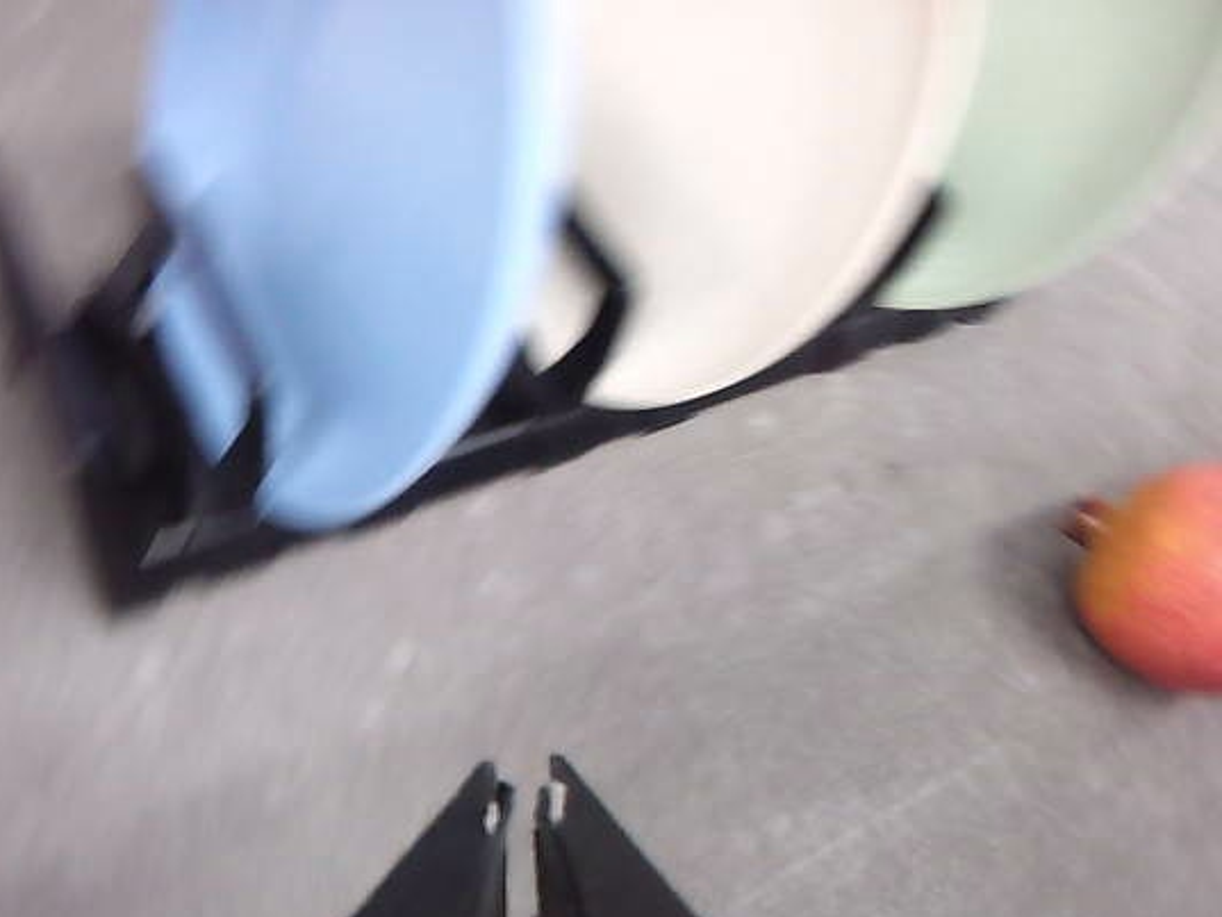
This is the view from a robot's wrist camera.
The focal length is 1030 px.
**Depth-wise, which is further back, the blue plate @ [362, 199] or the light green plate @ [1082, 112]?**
The light green plate.

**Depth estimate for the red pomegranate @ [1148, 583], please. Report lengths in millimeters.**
Around 348 millimeters.

